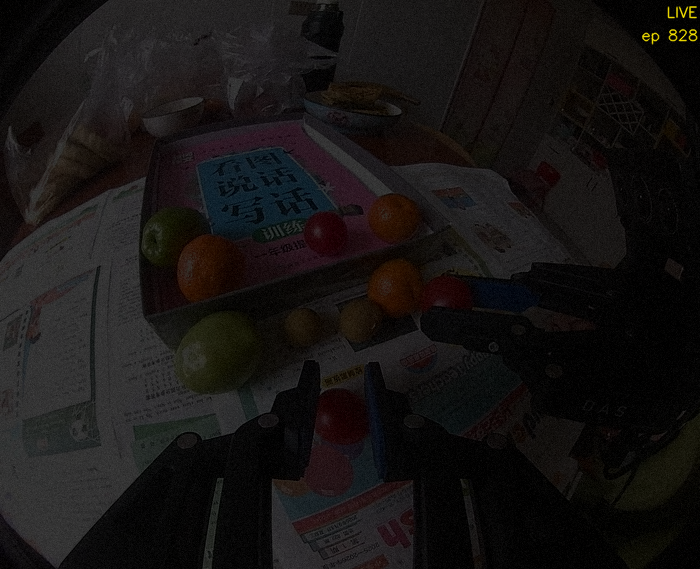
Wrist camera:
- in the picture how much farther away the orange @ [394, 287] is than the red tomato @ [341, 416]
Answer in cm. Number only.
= 4.6
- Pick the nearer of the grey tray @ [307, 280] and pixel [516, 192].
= grey tray @ [307, 280]
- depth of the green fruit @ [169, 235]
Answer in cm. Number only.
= 13.5
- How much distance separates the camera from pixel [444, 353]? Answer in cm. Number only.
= 17.7
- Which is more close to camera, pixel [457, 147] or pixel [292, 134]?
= pixel [292, 134]
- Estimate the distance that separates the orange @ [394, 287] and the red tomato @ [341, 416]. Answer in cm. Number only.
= 8.5
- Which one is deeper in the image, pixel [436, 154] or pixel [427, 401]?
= pixel [436, 154]
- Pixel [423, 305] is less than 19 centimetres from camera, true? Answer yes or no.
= Yes.
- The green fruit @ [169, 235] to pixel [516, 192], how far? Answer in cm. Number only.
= 310.9
